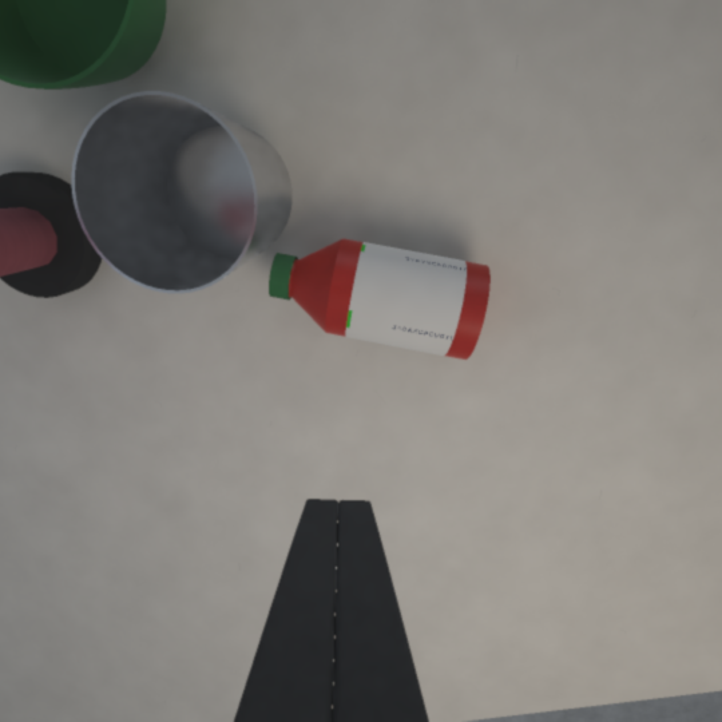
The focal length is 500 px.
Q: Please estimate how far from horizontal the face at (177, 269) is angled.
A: 88 deg
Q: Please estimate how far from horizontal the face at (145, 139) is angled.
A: 88 deg
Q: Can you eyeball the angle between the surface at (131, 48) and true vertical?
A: 11 deg
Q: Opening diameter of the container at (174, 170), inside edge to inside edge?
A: 9.5 cm
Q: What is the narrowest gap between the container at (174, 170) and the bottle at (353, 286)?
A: 0.8 cm
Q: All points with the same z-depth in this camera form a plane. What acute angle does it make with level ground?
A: 20 deg
